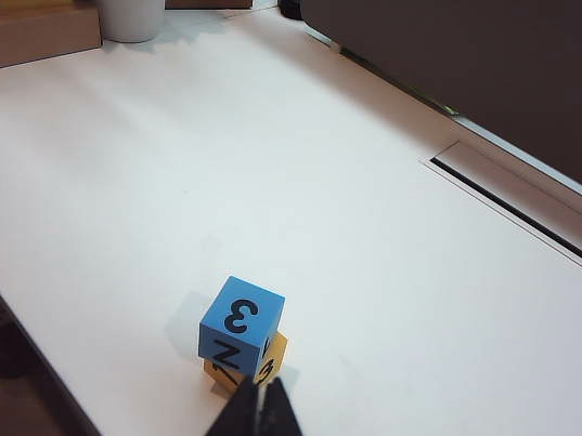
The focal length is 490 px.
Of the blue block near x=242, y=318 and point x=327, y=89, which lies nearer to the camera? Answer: The blue block near x=242, y=318
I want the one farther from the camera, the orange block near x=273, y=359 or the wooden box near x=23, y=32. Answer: The wooden box
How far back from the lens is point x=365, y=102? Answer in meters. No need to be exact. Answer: 0.83 m
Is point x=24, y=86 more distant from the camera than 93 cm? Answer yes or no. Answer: No
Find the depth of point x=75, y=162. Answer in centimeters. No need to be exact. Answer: 62 cm
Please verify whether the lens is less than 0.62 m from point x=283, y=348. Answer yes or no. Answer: Yes
